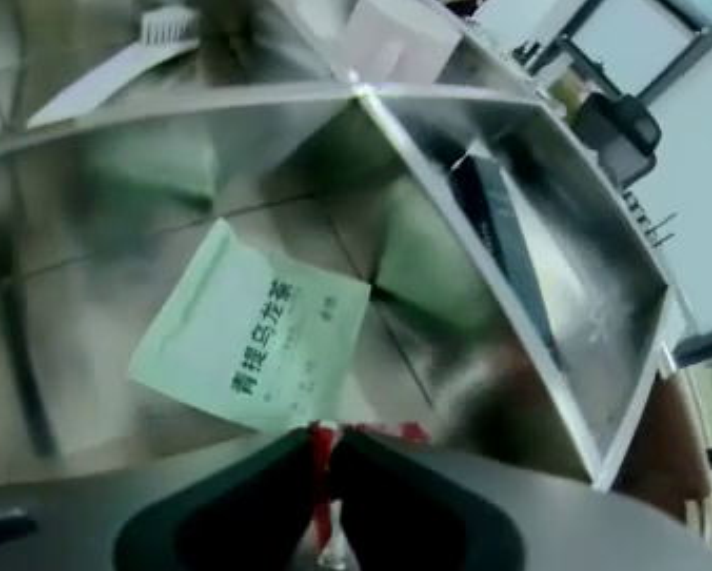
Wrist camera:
If I'm looking through this camera, how far away is the toothbrush near (108,76), in m?
0.145m
What's the camera depth reading for point (169,392), in m?
0.116m
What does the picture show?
A dark gripper holds something red and clear above a divided metallic-looking container with a pale green tea packet and a white toothbrush in its compartments.
camera to point (228,422) distance pls
Answer in m.
0.122m
Now determine: point (352,20) or point (102,430), which is farther from the camera?
Point (352,20)
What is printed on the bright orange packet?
The packet is pale green, not orange; it reads 青提乌龙茶.
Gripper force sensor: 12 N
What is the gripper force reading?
The gripper force reading is 12 N.
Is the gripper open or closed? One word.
Closed
